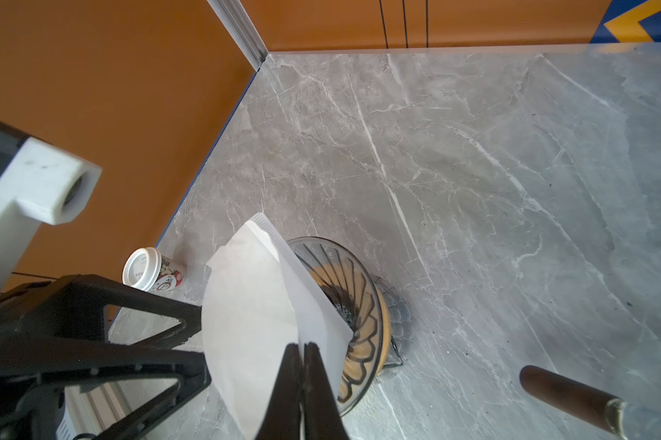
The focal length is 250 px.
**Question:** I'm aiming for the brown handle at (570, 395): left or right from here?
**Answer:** Right.

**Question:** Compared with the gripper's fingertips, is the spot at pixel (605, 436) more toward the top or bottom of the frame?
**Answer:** Bottom.

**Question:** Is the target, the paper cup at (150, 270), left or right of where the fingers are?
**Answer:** Left.

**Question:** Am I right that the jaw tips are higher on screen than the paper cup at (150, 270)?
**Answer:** No.

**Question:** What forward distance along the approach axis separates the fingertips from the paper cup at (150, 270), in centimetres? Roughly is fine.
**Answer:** 26 centimetres.

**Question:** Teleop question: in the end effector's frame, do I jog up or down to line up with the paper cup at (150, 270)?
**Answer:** Down.

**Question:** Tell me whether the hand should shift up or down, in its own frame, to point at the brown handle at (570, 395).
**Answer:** Down.

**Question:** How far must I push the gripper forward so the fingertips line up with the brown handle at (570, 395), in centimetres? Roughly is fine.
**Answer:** 4 centimetres.

